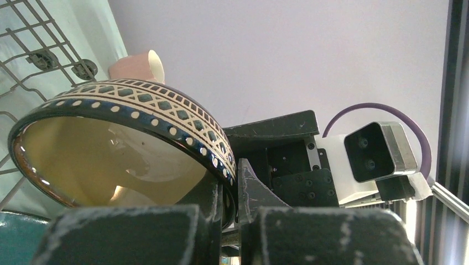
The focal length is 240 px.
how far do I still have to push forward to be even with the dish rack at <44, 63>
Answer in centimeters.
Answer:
23.1 centimeters
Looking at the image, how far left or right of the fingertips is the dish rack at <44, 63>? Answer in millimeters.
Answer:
left 290 millimeters
